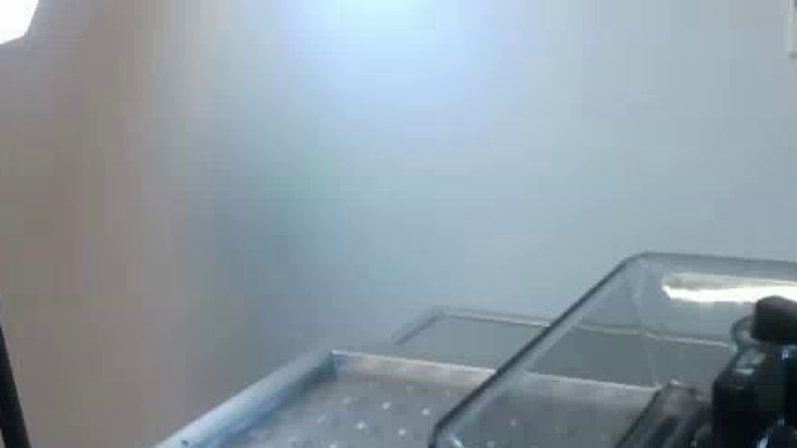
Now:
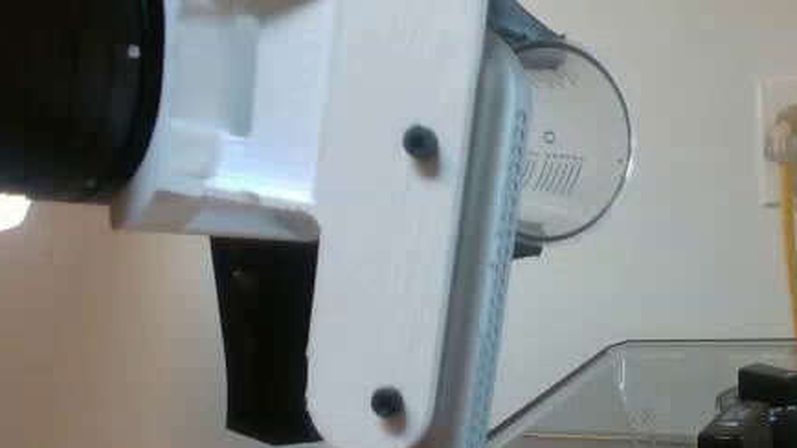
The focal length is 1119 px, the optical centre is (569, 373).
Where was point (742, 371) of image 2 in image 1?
[759, 304]
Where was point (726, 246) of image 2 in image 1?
[747, 99]
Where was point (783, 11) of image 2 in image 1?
out of view
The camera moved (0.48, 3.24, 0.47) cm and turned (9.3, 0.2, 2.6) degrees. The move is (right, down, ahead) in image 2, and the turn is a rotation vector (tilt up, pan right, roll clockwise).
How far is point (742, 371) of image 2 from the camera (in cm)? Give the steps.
Same point in image 1: (759, 304)
Lens distortion: small
Corrected for the turn = (759, 304) rotated by (-9.3, -0.2, -2.6) degrees = (756, 478)
Parallax in y = 478 - 371 = 107 px
Pixels from centre = 478 - 373 = 105 px
Depth = (focal length × move down - pixels from centre × move ahead) / parallax = (1119 × 3.24 - 105 × 0.47) / 107 = (3625.56 - 49.35) / 107 = 3576.21 / 107 = 33.4 cm
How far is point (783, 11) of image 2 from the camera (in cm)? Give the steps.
Same point in image 1: out of view, so can't triangulate
Estimated depth ≈ 104.2 cm
